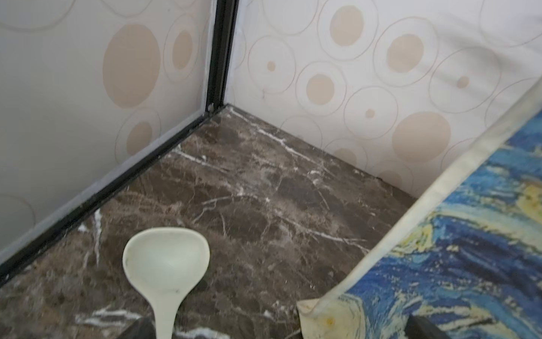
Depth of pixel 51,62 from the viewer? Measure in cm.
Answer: ~25.6 cm
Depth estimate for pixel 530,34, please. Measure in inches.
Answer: ~14.9 in
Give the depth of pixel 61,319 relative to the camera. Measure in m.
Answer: ~0.214 m
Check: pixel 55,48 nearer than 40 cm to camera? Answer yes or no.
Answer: Yes
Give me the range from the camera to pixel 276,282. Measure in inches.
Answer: ~11.5 in
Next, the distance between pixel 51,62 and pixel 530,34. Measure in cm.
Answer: ~62.1 cm
